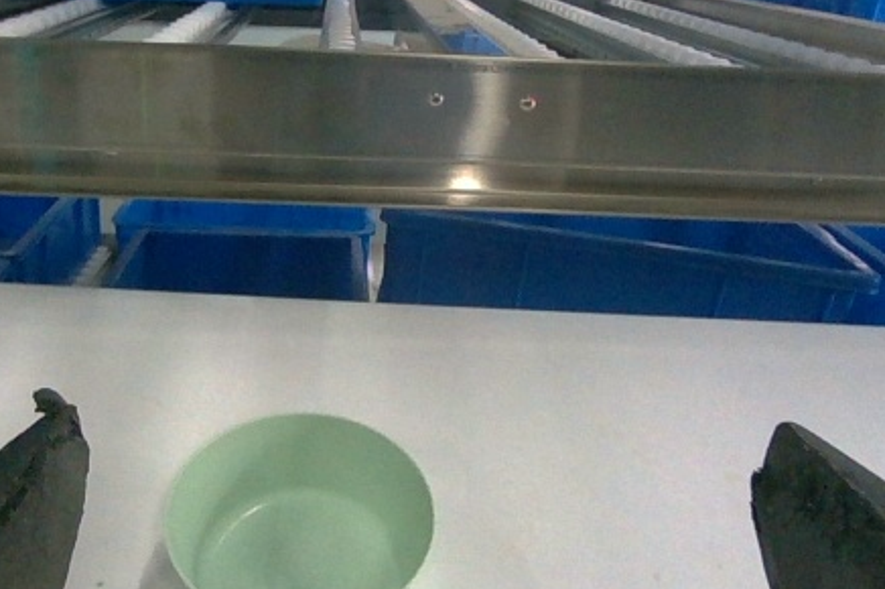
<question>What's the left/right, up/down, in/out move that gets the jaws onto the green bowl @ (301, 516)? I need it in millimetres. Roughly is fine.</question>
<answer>38 left, 251 down, 211 forward</answer>
